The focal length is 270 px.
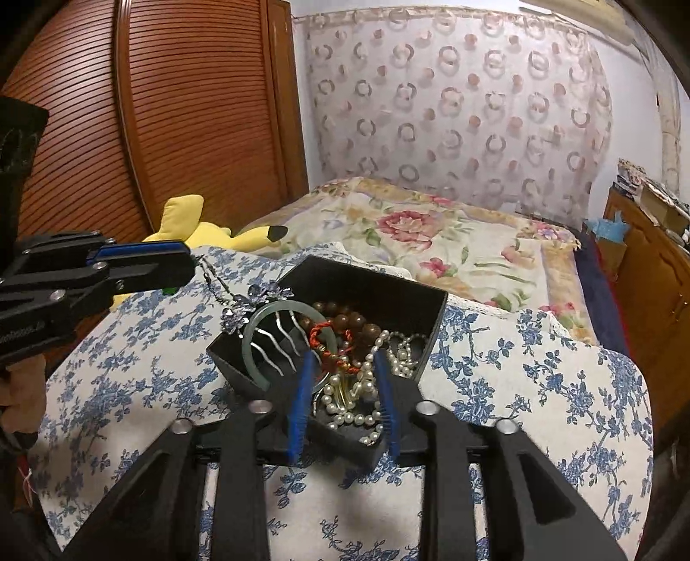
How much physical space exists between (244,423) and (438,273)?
0.752m

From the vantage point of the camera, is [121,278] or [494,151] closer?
[121,278]

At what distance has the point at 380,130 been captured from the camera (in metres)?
1.714

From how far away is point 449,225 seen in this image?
993mm

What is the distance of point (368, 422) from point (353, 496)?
2.09 inches

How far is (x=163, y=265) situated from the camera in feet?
0.337

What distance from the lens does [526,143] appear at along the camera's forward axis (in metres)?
1.258

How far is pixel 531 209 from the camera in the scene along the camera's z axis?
1508mm

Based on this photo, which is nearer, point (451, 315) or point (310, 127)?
point (451, 315)

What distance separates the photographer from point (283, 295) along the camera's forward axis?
19.5 cm

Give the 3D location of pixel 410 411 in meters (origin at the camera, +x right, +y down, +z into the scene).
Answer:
(0.022, 0.039, 0.078)

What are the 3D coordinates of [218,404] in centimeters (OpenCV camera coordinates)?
(-10.2, 9.3, 18.6)

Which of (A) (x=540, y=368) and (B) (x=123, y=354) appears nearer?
(A) (x=540, y=368)

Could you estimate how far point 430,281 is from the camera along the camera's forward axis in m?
0.720

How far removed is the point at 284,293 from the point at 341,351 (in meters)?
0.060

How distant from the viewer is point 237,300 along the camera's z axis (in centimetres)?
18.6

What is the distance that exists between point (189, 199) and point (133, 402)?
53.5 cm

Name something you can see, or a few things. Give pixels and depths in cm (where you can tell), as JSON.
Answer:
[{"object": "jade bangle", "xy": [259, 319]}, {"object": "wooden slatted door", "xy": [194, 130], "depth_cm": 71.5}, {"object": "cloth-covered table", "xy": [539, 389], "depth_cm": 16.6}, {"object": "black jewelry box", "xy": [414, 298], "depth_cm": 20.0}]
